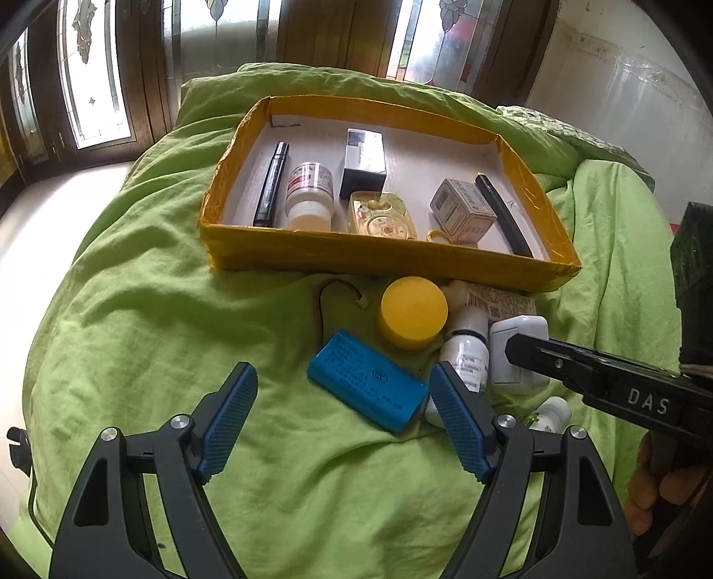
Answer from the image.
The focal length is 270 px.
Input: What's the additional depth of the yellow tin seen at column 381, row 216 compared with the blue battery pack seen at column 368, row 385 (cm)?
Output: 5.1 cm.
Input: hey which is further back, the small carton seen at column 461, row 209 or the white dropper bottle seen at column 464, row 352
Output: The small carton.
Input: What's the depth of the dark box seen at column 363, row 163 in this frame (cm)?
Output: 20.3 cm.
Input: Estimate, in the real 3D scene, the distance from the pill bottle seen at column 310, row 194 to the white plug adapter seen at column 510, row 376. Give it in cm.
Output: 17.7 cm.
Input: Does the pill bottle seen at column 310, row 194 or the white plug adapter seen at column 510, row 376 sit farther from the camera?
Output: The pill bottle.
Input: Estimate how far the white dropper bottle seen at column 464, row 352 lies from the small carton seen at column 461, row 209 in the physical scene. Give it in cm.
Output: 11.3 cm.
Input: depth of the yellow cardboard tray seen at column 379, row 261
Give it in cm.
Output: 17.2 cm.
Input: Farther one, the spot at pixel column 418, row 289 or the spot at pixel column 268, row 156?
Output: The spot at pixel column 268, row 156.
